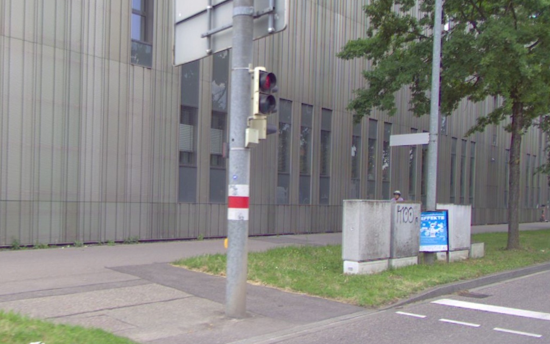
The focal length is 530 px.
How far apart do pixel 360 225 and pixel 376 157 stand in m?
14.9

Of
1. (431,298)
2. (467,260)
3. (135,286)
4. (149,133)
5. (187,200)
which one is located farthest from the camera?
(187,200)

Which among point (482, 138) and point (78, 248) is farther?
point (482, 138)

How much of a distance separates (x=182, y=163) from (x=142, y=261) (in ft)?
18.0

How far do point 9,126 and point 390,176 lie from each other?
59.7 feet

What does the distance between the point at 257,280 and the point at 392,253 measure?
2.98 m

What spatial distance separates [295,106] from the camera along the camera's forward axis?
20.2 metres

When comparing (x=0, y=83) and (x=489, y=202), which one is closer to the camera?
(x=0, y=83)

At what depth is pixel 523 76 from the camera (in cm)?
1606

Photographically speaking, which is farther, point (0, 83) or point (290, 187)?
point (290, 187)

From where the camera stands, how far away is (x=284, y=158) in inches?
793

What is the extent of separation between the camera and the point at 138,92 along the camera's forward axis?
48.0 feet

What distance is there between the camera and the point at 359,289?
29.1 ft

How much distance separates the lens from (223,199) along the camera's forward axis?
1725cm

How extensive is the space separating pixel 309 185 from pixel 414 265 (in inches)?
379

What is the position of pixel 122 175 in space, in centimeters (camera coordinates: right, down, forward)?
(-416, 7, 1417)

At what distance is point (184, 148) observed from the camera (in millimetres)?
16230

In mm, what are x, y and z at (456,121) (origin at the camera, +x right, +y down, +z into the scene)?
(9455, -2521, 31190)

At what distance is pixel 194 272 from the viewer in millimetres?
9901

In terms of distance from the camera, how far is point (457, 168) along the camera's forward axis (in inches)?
1243

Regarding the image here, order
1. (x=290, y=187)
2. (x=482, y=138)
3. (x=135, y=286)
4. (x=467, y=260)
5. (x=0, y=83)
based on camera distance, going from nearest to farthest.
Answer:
(x=135, y=286), (x=0, y=83), (x=467, y=260), (x=290, y=187), (x=482, y=138)

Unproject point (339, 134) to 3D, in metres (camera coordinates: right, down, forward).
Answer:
(2.50, -1.42, 22.48)

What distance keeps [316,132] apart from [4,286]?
49.9ft
